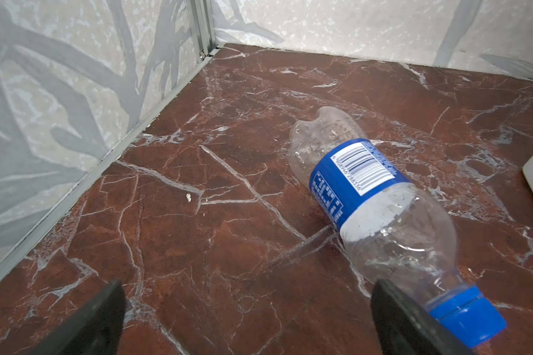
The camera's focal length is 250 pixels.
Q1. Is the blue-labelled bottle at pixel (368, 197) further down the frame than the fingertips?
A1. No.

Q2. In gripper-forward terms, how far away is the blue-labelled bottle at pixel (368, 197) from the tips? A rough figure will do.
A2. 6 cm from the fingertips.

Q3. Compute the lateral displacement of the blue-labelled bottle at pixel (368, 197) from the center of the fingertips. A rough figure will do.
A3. It comes to 7 cm to the right.

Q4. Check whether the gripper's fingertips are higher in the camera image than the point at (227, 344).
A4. Yes.

